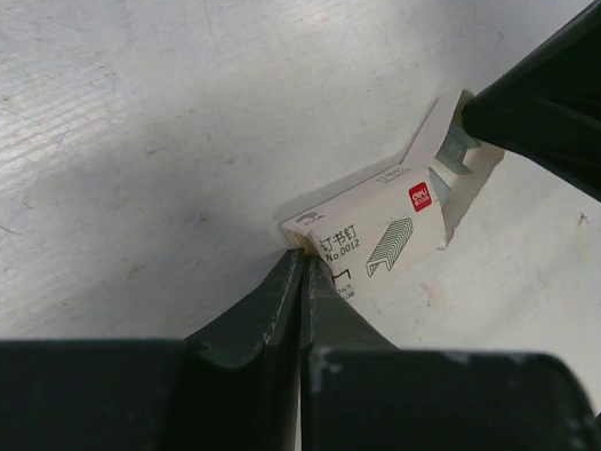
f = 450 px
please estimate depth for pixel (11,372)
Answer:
Depth: 3.3 centimeters.
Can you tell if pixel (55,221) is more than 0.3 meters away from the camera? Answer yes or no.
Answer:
no
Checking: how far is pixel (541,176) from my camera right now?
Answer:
Estimated at 20.2 centimeters.
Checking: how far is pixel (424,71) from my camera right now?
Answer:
Looks like 16.9 centimeters.
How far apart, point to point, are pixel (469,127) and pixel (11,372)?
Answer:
Straight line: 16.2 centimeters.
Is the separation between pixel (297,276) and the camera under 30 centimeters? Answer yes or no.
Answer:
yes
